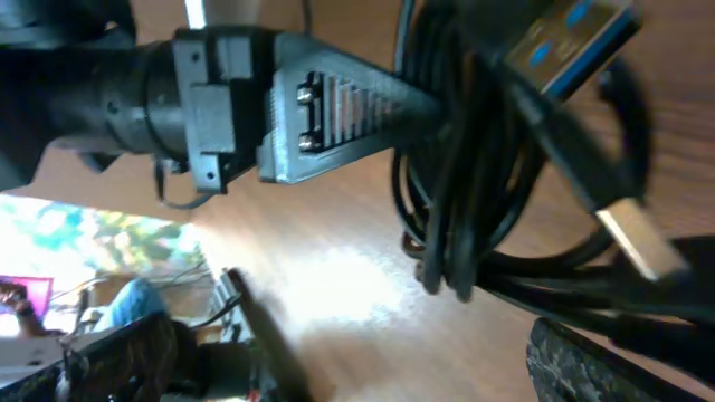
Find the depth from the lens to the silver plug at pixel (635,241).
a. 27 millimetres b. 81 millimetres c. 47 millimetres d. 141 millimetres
b.
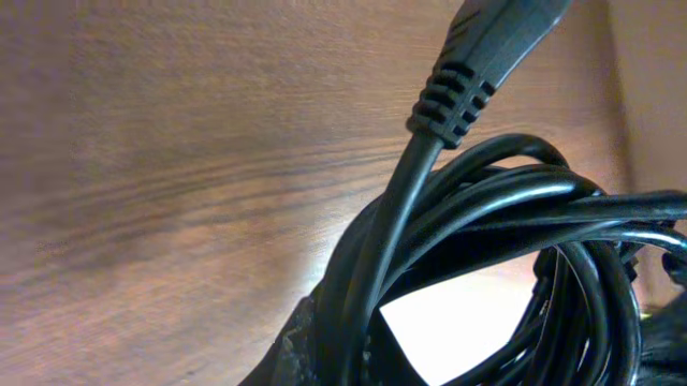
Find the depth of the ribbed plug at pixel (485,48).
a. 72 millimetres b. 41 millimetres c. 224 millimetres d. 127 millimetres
a.
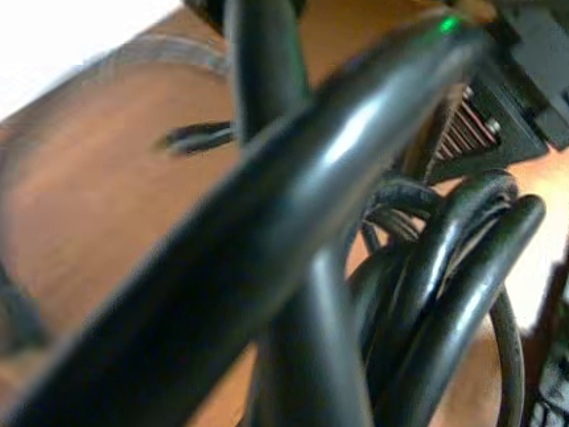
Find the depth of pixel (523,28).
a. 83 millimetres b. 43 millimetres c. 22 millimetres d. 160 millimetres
d.
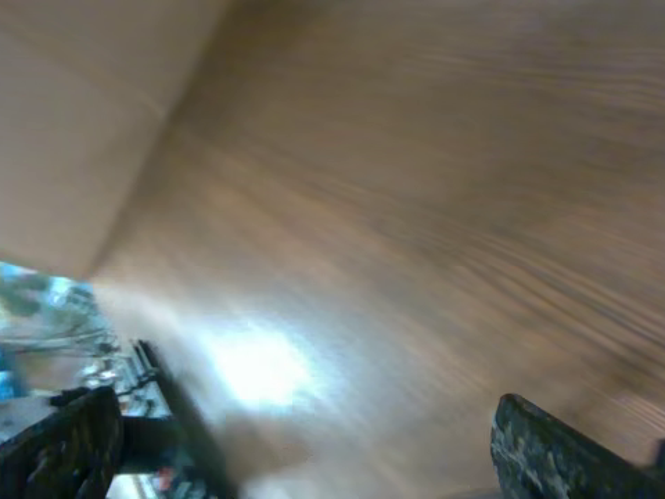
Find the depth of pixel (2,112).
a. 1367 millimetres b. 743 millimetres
b.
